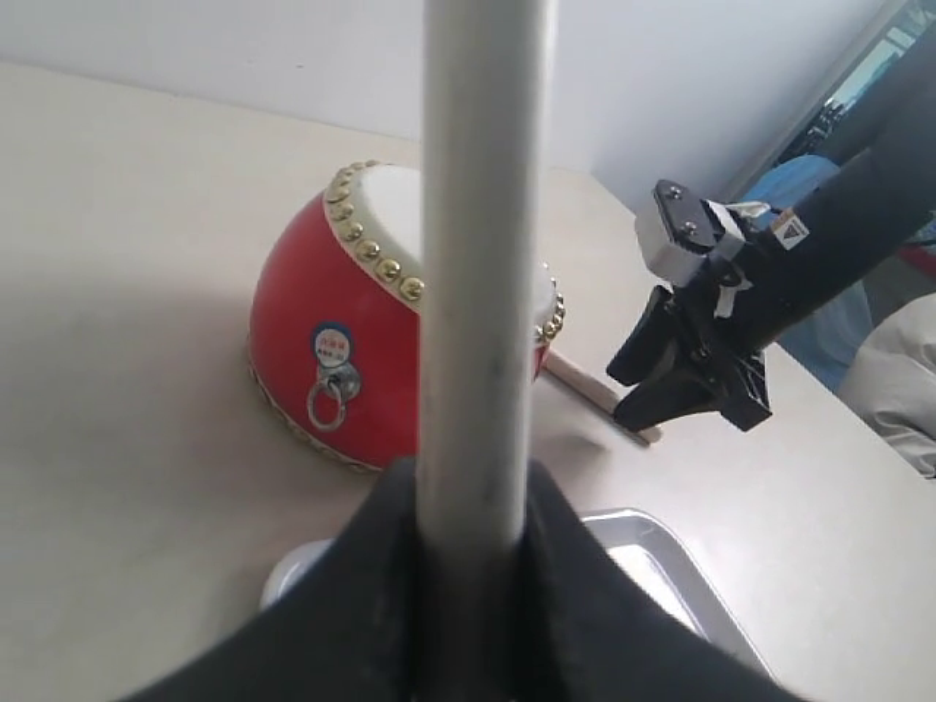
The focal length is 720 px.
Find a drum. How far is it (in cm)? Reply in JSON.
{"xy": [351, 351], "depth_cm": 28.5}
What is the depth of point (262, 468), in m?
0.304
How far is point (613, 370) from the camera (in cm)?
48.5
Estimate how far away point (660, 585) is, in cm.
39.3
